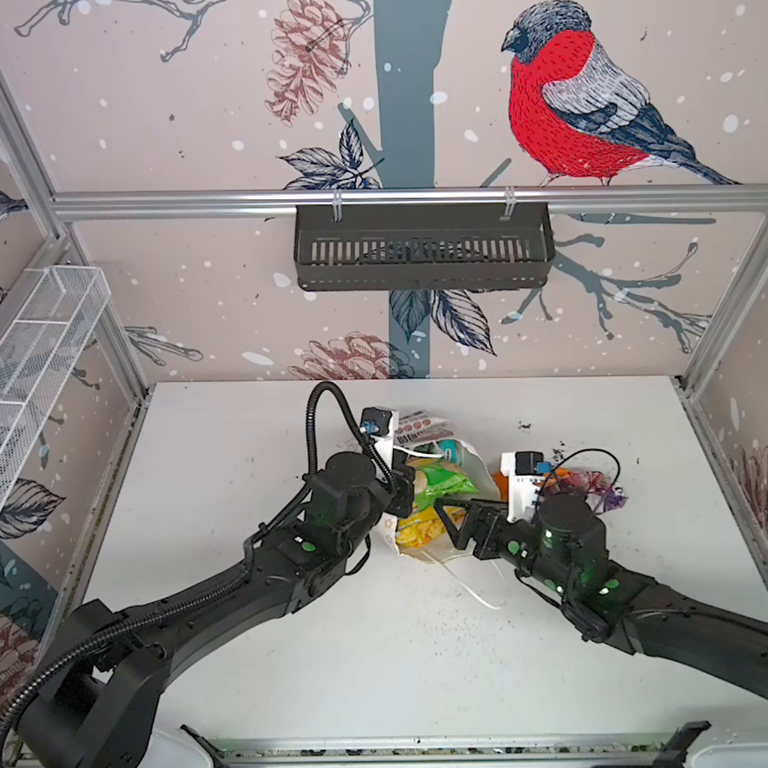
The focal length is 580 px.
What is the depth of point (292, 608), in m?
0.592
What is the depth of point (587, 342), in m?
1.203
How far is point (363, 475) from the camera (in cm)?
63.1
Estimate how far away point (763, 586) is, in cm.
95.2
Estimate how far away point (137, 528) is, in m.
1.017
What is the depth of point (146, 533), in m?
1.010
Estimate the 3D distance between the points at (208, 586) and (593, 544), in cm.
39.0
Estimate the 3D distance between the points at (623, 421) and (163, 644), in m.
0.982
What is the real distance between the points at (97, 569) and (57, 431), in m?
0.245
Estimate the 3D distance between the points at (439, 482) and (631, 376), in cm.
63.4
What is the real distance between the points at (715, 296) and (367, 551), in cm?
86.8
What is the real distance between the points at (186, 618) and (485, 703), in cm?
51.5
